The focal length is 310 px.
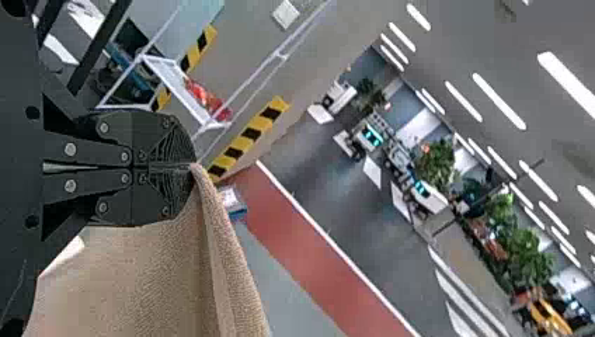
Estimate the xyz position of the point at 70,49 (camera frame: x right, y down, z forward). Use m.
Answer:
(-1.559, -0.808, 2.067)

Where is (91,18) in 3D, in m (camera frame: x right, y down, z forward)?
(-1.749, -1.261, 2.555)

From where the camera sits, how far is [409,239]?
5.29 m

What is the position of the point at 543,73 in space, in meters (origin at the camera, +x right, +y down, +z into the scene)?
(2.777, -1.056, 3.393)

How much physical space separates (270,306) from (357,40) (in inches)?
67.45

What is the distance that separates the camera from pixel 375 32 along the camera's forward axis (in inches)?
85.59

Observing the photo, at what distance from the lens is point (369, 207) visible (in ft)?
16.08

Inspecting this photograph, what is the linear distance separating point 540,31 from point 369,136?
4.00m

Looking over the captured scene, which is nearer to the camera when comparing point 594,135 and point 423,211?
point 594,135

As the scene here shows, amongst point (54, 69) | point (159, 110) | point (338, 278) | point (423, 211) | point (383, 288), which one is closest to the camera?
point (54, 69)

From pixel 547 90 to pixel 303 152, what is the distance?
3.09m

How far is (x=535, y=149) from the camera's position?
553.4 cm

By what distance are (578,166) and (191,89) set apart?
5.67 metres

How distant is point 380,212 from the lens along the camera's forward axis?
5147mm

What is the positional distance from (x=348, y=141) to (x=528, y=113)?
3.59 metres

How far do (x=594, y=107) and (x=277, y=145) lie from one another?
3.34m

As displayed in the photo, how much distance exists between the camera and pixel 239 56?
74.53 inches

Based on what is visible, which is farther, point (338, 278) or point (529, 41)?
point (529, 41)

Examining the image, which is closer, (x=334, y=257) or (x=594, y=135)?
(x=334, y=257)

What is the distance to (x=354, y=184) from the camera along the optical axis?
202.78 inches

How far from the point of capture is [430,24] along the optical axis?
5.16 m

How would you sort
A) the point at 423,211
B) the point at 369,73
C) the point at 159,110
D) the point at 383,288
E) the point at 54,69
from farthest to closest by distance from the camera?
the point at 369,73
the point at 423,211
the point at 383,288
the point at 159,110
the point at 54,69

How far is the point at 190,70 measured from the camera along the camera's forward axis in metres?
2.00
